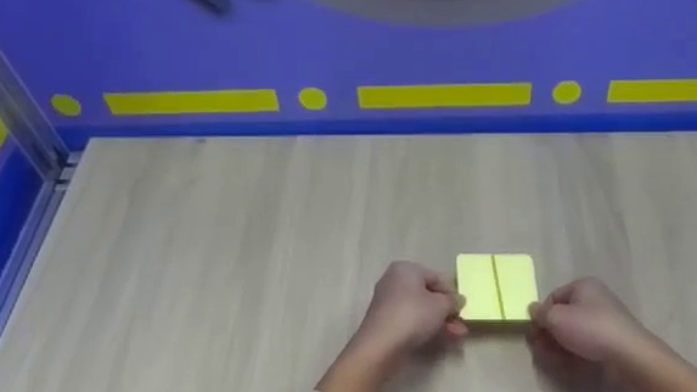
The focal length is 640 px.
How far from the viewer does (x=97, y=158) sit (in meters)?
0.907

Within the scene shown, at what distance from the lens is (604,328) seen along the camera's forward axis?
51.4 cm

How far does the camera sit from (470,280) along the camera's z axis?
651 millimetres

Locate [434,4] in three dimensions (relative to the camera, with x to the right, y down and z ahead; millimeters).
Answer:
(99, -213, 748)

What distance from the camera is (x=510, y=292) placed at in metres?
0.635

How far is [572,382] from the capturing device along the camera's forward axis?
59.9 centimetres

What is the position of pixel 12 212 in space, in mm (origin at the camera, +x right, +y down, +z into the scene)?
(-428, 27, 907)

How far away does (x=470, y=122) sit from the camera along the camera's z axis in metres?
0.848

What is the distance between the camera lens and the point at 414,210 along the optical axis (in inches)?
30.60

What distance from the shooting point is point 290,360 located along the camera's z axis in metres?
0.667

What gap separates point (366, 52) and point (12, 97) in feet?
1.444

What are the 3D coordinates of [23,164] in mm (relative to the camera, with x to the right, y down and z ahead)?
(-415, -36, 918)

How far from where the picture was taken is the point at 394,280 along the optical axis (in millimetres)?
581
